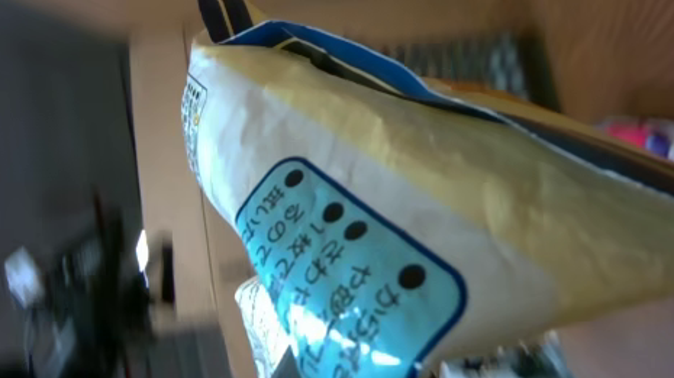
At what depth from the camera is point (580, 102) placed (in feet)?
1.82

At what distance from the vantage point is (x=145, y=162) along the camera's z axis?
3.431 feet

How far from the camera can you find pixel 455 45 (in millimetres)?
654

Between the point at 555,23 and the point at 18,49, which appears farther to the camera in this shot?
the point at 18,49

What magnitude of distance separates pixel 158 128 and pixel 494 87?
0.74 metres

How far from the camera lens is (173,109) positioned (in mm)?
1045

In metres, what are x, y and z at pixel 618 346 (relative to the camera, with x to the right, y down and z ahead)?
(0.358, 0.201, 0.593)

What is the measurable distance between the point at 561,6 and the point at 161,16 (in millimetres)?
788

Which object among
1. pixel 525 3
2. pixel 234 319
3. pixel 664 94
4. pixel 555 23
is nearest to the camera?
pixel 664 94

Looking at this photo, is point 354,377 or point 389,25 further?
point 389,25

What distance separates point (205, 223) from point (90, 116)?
2.28 meters

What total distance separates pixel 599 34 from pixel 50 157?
292.9cm

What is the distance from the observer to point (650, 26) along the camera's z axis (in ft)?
1.28

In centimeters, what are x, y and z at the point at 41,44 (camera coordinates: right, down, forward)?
(-165.6, -81.3, 263.4)

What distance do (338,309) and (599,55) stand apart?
0.53 metres

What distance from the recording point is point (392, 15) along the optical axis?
102.5cm

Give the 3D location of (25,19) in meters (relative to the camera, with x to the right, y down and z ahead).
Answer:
(-1.693, -0.923, 2.548)

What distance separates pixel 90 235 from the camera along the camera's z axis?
42.1 centimetres

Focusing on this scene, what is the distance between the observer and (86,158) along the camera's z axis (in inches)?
113.18

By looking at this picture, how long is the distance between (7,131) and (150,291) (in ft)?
8.44

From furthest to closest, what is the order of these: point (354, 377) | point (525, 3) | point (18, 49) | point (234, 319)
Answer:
point (18, 49)
point (234, 319)
point (525, 3)
point (354, 377)

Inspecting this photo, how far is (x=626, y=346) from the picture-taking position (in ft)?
1.87

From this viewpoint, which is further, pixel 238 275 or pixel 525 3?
pixel 238 275
